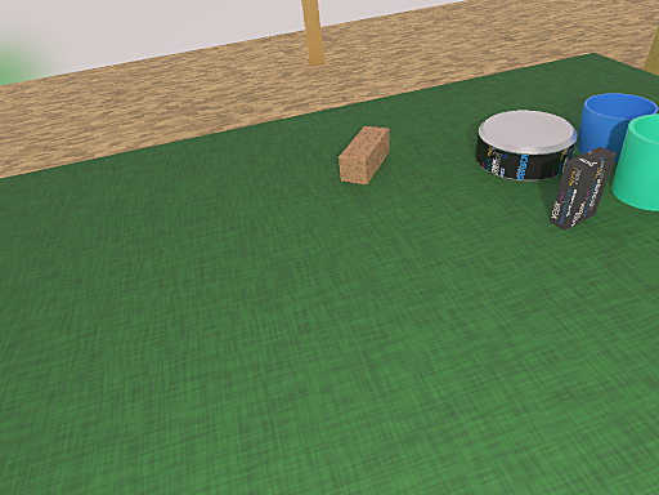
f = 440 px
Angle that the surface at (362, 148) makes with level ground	1°
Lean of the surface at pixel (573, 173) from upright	1°
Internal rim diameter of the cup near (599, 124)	5.4 cm
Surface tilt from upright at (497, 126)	90°
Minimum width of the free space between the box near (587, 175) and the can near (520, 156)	4.2 cm
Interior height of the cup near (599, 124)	4.2 cm
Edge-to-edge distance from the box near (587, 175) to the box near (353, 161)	16.2 cm
